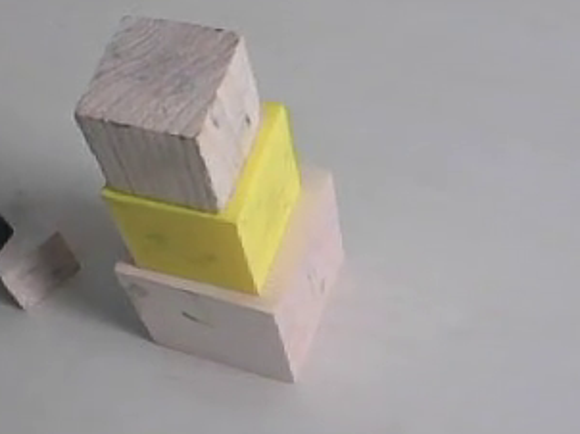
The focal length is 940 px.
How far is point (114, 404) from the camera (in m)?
0.491
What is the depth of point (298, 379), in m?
0.477
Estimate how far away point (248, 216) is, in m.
0.375
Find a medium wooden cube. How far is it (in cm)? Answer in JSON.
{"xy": [264, 333], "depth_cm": 43.3}
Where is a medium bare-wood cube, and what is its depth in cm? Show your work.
Location: (169, 112)
Edges: (149, 196), (188, 23)
Apparent span = √((188 − 149)² + (196 − 23)²) = 177 px
Real span ≈ 6.6 cm
Distance from the camera = focal length × real span ÷ apparent span = 940 × 6.6 ÷ 177 = 35.1 cm
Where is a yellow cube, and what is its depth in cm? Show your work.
Location: (225, 250)
Edges: (136, 264), (299, 177)
Apparent span = √((299 − 136)² + (264 − 177)²) = 185 px
Real span ≈ 8.2 cm
Distance from the camera = focal length × real span ÷ apparent span = 940 × 8.2 ÷ 185 = 41.7 cm
